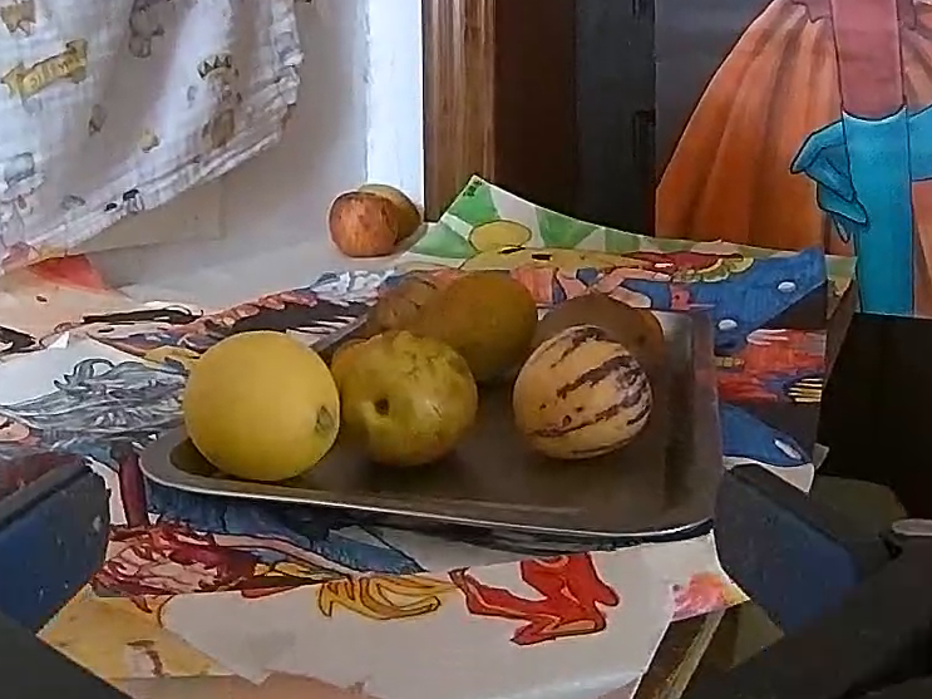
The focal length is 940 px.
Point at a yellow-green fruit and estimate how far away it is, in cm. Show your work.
Position in the image: (408, 395)
Edges: (341, 413), (476, 381)
Apparent span = sqrt((476 - 341)^2 + (413 - 381)^2) = 139 px
Physical span: about 5.0 cm
Distance from the camera = focal length * physical span / apparent span = 940 * 5.0 / 139 = 33.8 cm
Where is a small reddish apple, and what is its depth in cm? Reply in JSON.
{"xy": [373, 217], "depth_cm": 81.3}
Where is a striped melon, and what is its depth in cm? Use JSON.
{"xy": [583, 393], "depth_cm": 32.9}
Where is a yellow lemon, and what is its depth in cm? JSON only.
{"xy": [264, 405], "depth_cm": 31.6}
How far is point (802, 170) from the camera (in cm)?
94.0
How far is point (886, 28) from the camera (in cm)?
87.3
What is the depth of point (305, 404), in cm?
31.7
